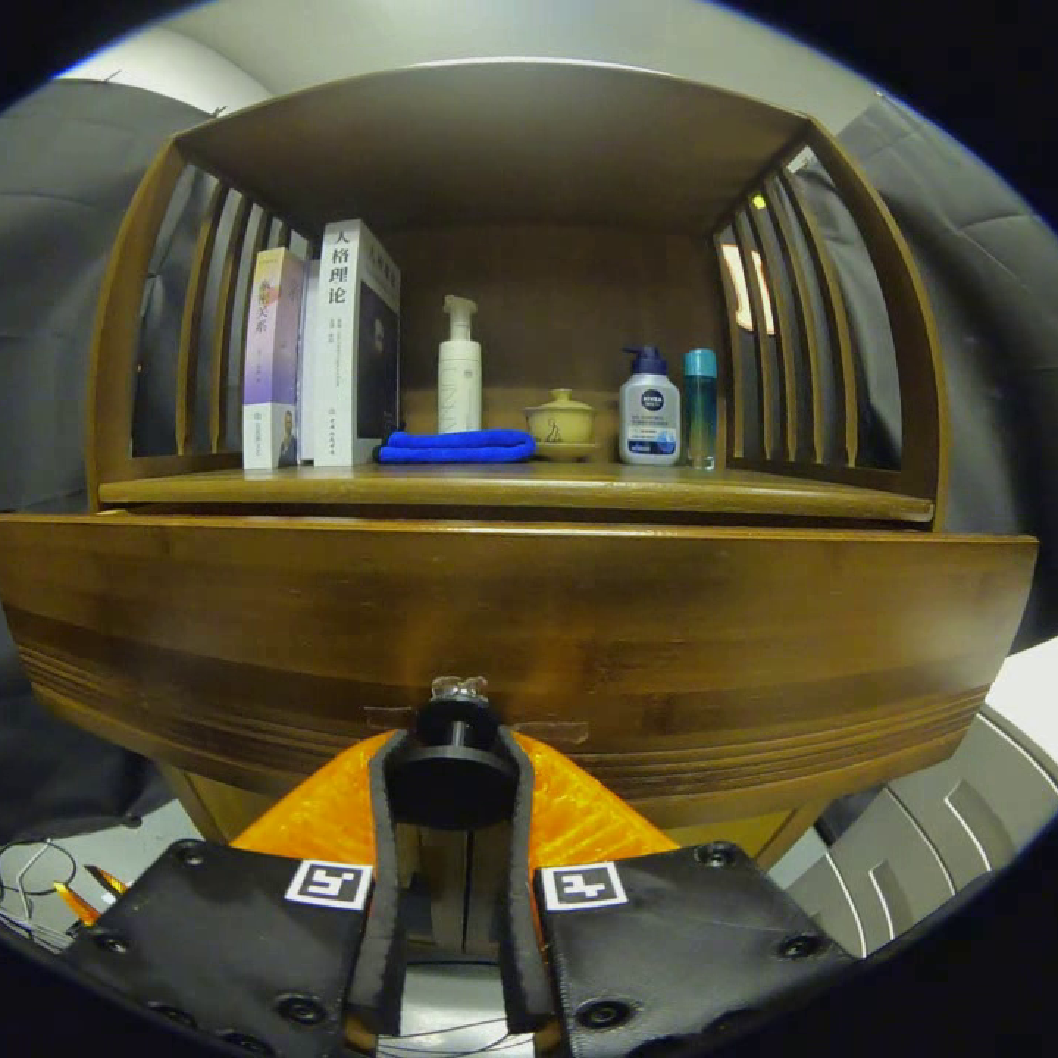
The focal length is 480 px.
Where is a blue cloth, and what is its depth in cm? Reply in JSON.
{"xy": [476, 438], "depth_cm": 40.6}
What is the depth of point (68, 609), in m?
0.181
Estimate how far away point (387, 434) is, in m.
0.479
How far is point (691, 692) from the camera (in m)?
0.155
